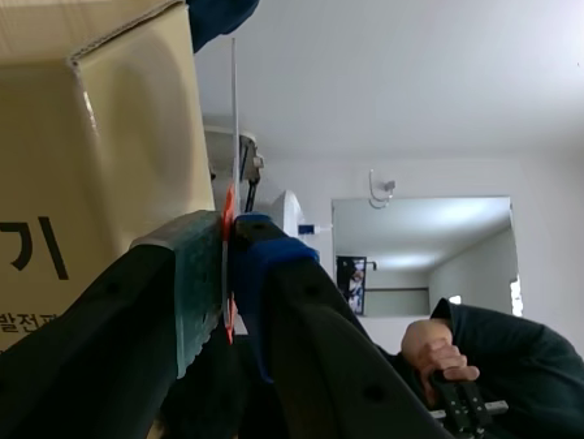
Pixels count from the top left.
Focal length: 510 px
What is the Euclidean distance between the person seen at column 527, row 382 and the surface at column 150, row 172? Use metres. 0.917 metres
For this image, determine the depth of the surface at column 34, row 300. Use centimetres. 14.8 centimetres
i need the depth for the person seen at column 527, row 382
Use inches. 35.3 inches
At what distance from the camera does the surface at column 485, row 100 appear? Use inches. 80.7 inches
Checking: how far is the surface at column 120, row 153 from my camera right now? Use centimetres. 13.6 centimetres
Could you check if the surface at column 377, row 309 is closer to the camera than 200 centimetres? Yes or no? no
